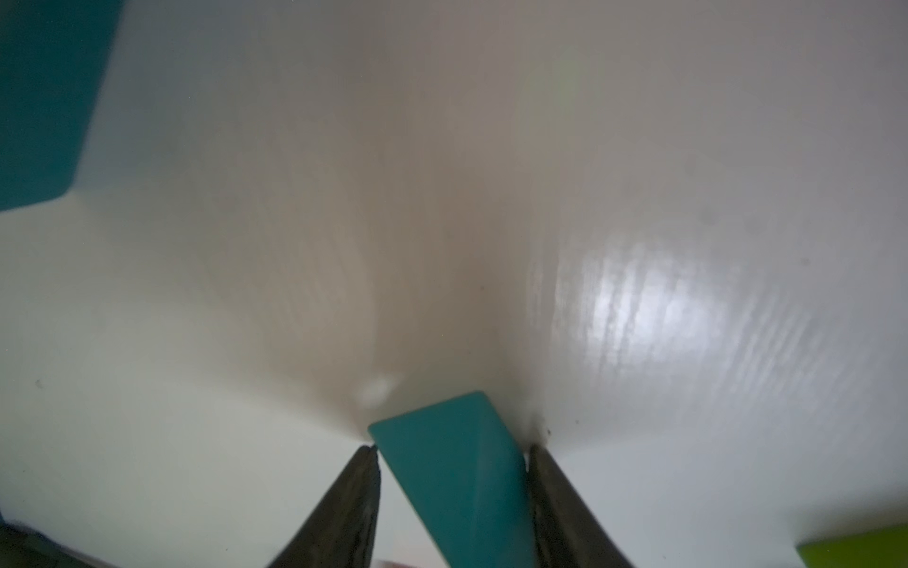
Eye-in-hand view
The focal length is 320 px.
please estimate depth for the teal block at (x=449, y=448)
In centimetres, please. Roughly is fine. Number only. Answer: 8
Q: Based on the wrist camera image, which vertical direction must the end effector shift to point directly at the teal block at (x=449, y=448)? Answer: up
